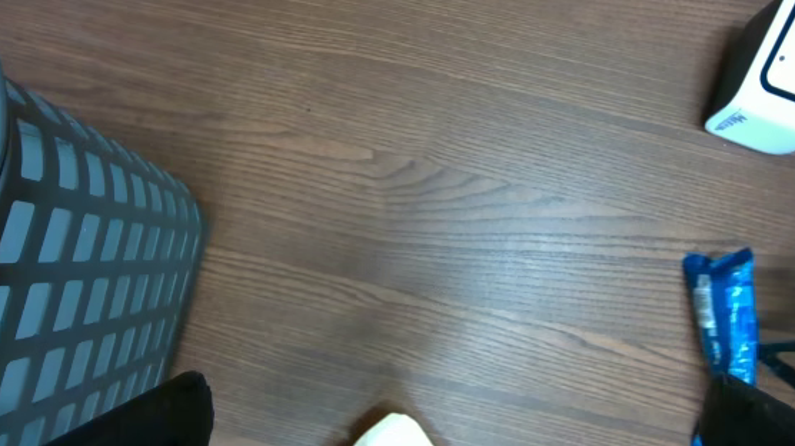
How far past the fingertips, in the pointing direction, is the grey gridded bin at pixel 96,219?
15.0 centimetres

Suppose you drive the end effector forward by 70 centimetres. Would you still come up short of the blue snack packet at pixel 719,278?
nope

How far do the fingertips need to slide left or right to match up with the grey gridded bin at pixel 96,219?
left 18.6 centimetres

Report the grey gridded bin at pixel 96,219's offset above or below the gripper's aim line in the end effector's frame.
down 2.7 centimetres

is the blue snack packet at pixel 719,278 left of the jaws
nope

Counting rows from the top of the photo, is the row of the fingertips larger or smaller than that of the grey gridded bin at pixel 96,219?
larger

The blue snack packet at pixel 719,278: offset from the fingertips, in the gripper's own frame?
right 24.5 centimetres, then down 14.7 centimetres, then forward 29.0 centimetres

